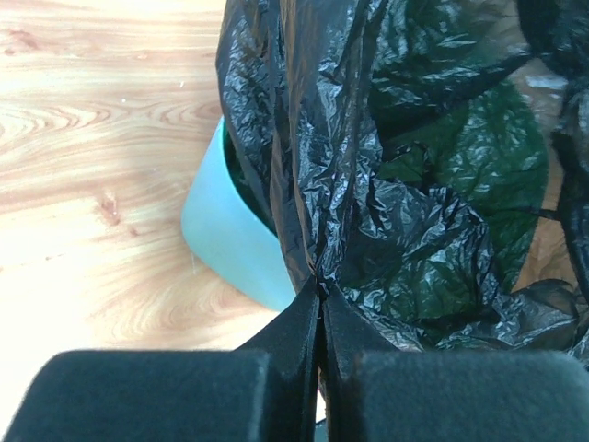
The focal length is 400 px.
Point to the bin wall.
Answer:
(224, 239)

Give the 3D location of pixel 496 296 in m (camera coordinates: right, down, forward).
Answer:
(0.125, 0.047, 0.237)

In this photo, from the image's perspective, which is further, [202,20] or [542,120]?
[202,20]

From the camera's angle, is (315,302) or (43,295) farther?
(43,295)

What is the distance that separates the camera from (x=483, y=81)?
9.90 inches

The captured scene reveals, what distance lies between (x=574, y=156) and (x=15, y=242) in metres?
0.448

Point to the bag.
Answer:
[403, 184]

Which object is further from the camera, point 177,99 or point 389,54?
point 177,99

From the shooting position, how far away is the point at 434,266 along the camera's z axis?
24.3 cm

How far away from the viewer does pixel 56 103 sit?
401mm

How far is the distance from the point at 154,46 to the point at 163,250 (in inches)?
8.88

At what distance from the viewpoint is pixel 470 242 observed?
0.251 metres

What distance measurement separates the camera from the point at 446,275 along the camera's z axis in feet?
0.797

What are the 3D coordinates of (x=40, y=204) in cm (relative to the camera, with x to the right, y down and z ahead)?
(-23.4, -1.5, 38.2)

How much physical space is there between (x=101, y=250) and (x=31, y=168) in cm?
9.7

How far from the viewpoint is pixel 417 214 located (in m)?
0.249

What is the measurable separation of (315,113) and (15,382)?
0.375 meters

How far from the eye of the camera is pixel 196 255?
0.428 m

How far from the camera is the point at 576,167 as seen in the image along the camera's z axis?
0.230m
